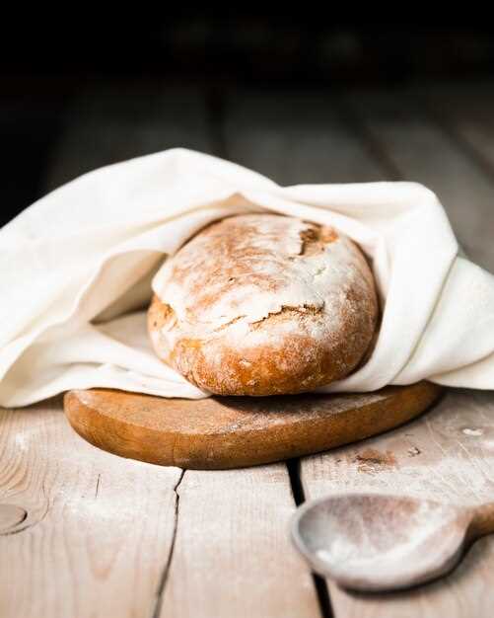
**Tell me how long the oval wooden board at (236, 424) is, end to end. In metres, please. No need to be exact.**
0.31 m

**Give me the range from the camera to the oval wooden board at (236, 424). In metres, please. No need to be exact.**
1.18 m

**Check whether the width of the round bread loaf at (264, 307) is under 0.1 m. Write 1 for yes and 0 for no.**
0

